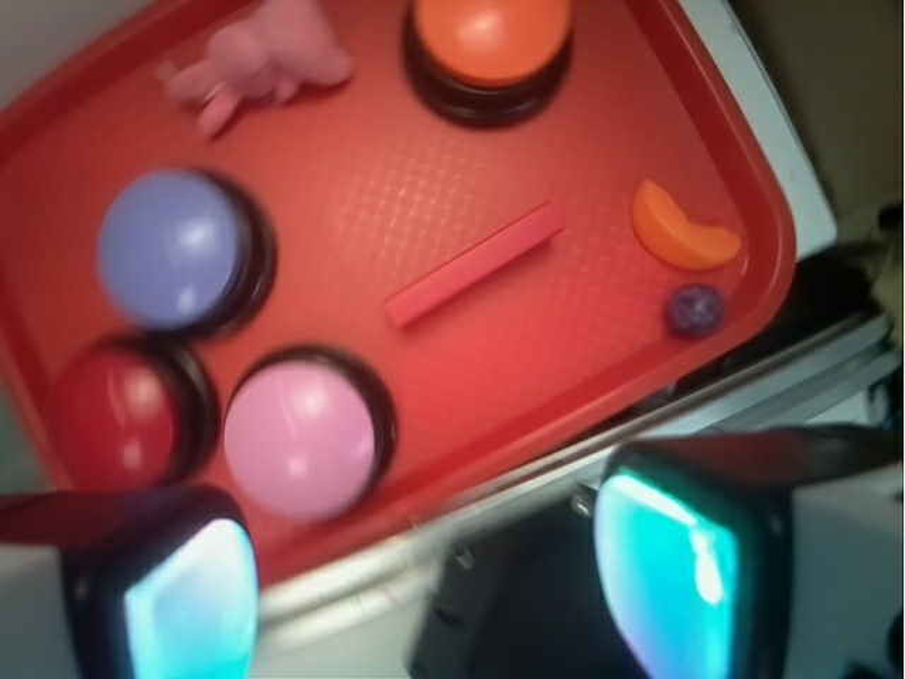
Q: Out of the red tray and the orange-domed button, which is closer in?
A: The orange-domed button
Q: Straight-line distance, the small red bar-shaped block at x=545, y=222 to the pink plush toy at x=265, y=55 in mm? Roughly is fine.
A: 155 mm
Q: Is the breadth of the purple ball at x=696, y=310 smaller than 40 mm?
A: Yes
